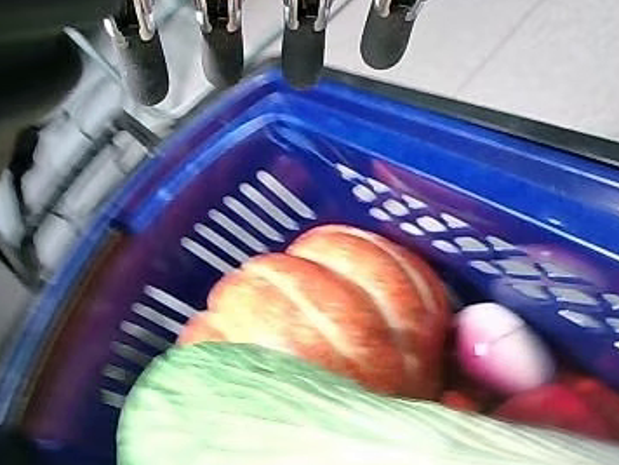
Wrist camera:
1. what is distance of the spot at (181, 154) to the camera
The spot at (181, 154) appears at a camera distance of 13.7 in.
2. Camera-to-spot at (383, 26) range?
The depth at the spot at (383, 26) is 6.3 in.
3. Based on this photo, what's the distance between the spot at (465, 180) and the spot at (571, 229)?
The straight-line distance between the spot at (465, 180) and the spot at (571, 229) is 2.0 in.
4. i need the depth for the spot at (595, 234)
The spot at (595, 234) appears at a camera distance of 8.9 in.
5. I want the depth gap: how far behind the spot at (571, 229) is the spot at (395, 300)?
With the spot at (571, 229) set to zero depth, the spot at (395, 300) sits at 2.4 in.
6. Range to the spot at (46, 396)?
The depth at the spot at (46, 396) is 13.2 in.
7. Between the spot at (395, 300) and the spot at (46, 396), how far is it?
distance from the spot at (46, 396) to the spot at (395, 300) is roughly 8.8 in
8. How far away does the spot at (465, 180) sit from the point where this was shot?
The z-distance from the camera to the spot at (465, 180) is 10.5 in.
